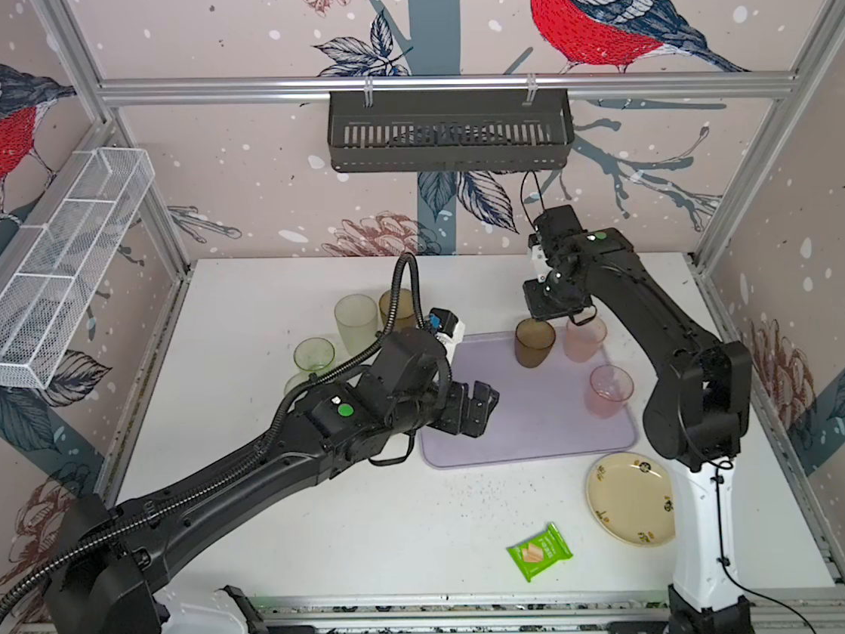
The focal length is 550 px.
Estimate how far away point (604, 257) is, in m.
0.701
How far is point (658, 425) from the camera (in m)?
0.607
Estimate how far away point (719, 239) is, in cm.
119.9
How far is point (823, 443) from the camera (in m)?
0.911
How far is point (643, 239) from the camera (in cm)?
122.3
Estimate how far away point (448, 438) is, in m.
0.944
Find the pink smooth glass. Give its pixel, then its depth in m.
(603, 399), 0.922 m
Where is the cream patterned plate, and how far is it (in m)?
(630, 496), 0.873 m
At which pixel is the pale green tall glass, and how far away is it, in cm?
(363, 323), 98.0 cm
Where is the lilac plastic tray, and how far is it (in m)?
(546, 415), 0.996 m
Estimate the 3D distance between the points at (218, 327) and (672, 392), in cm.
85.8
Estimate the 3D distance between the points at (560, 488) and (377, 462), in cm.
40.0
